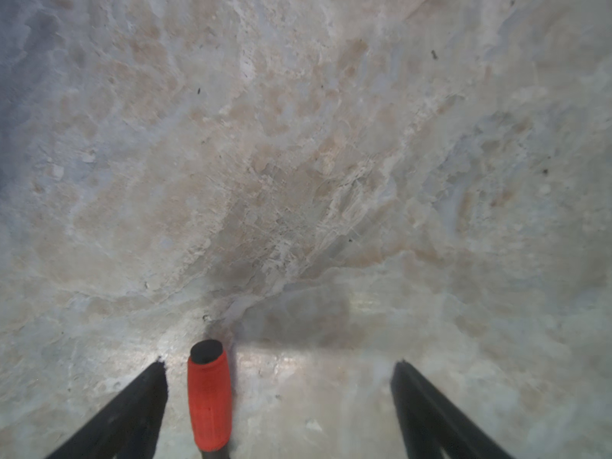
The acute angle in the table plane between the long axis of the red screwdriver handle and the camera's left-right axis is 89°.
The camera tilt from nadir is 7°.
